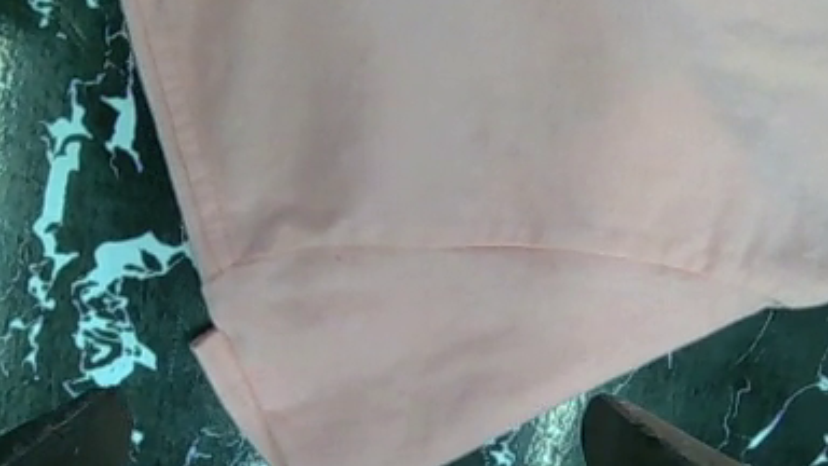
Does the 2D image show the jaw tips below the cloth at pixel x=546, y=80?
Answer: Yes.
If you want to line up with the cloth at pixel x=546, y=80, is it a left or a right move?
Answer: Right for the cloth at pixel x=546, y=80.
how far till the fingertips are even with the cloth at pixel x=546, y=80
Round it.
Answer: It's 14cm.
